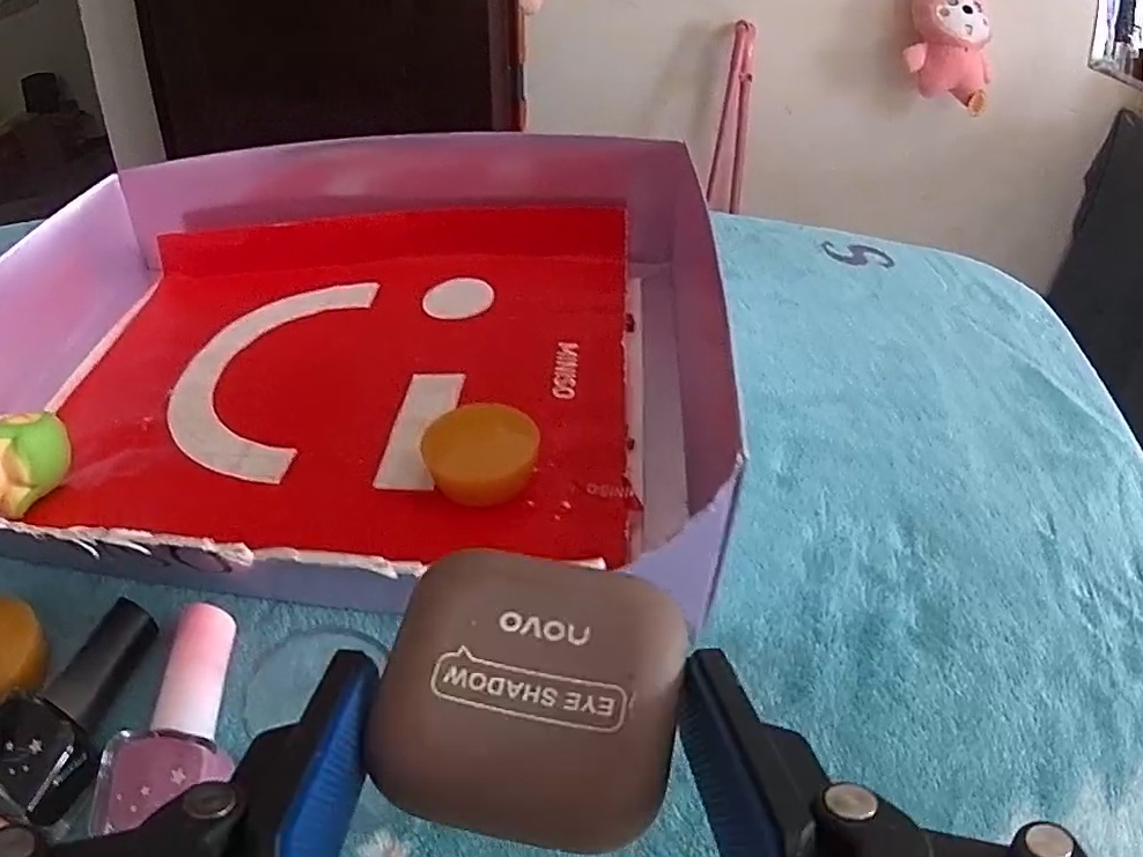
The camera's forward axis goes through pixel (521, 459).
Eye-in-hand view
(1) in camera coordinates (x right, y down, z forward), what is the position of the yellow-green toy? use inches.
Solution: [-7.0, -0.3, 8.0]
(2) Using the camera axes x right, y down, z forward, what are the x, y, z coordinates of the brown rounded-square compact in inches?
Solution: [0.0, 1.3, 4.1]
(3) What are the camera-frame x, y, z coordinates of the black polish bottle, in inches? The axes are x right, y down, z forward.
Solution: [-4.8, 2.5, 5.8]
